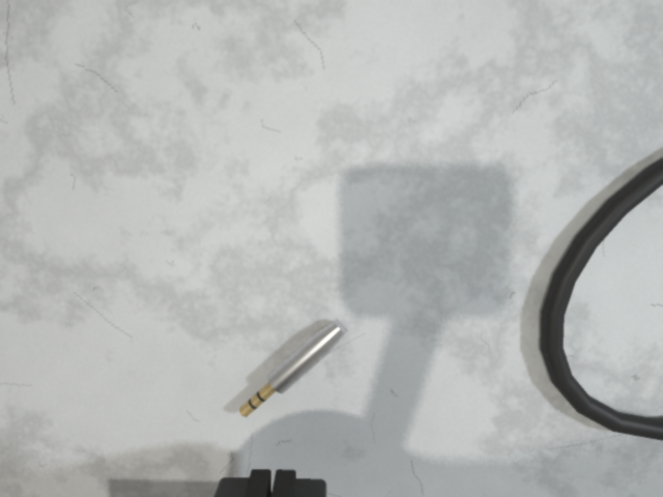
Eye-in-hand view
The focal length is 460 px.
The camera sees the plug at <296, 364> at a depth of 13.0 centimeters.
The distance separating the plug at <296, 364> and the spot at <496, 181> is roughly 7.6 centimeters.
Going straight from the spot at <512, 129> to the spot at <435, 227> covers 3.3 centimeters.
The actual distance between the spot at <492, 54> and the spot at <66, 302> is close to 13.8 centimeters.
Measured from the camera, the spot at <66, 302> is 13.5 centimeters away.
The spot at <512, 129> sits 12.4 centimeters from the camera.
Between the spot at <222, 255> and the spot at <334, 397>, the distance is 5.4 centimeters.
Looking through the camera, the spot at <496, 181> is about 12.7 centimeters away.
